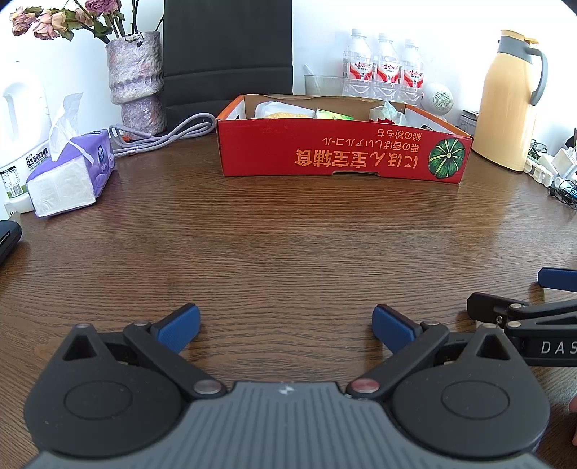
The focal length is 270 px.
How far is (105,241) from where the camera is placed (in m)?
0.216

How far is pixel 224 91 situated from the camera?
1.465 ft

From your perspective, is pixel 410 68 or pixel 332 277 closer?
pixel 332 277

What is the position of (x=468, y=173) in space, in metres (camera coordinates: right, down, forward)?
(0.298, -0.113, 0.361)

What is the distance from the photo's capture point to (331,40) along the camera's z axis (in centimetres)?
46.9

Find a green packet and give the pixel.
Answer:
[333,114]

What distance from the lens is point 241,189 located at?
28.7cm

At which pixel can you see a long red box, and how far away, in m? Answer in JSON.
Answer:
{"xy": [342, 152], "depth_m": 0.292}

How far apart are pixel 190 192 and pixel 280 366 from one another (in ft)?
0.725

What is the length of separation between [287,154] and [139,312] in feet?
0.731

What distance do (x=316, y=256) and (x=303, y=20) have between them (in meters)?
0.545

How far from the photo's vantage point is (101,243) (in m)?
0.213

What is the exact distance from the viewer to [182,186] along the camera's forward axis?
297 millimetres

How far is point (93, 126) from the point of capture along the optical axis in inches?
21.15

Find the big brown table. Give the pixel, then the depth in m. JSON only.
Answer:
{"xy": [288, 231], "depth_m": 0.227}

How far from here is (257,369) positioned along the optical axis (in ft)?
0.428

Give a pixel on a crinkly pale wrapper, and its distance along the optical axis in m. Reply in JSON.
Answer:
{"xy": [387, 113], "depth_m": 0.421}

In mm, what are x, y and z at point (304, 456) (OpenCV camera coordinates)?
(3, 40, 38)

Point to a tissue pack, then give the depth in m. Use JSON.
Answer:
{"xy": [70, 173], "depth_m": 0.234}

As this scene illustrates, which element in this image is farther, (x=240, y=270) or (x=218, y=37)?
(x=218, y=37)

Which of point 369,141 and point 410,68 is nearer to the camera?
point 369,141

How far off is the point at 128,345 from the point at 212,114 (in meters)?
0.492
